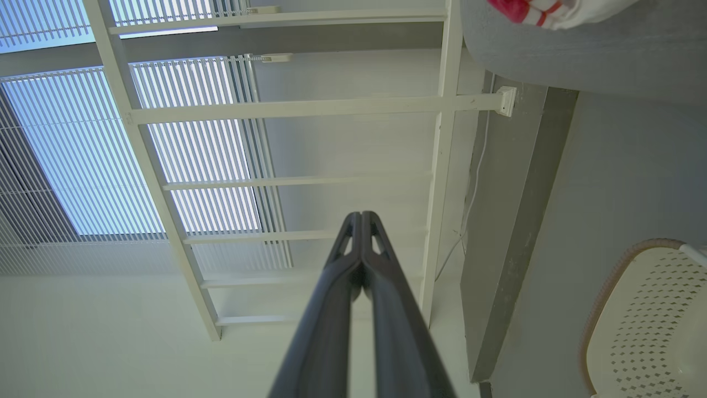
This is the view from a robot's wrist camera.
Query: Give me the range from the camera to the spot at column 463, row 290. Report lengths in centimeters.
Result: 102.6 centimeters.
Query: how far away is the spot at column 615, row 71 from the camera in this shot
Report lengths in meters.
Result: 0.178 meters.
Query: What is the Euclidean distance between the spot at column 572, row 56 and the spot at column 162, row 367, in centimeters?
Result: 144.4 centimeters.
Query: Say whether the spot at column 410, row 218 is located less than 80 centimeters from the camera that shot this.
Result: No.
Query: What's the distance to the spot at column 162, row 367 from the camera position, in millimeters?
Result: 1020 millimeters.
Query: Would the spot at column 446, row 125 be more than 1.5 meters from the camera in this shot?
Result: No.
